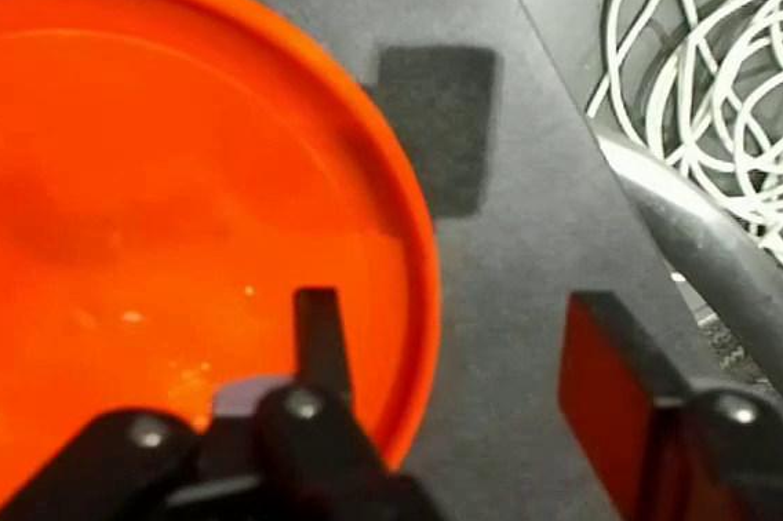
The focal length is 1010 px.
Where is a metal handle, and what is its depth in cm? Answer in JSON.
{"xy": [747, 281], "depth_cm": 32.6}
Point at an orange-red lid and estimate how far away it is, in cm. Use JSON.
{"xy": [17, 179], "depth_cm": 21.0}
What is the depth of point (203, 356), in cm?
22.6
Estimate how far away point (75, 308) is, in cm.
22.1
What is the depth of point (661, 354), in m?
0.142
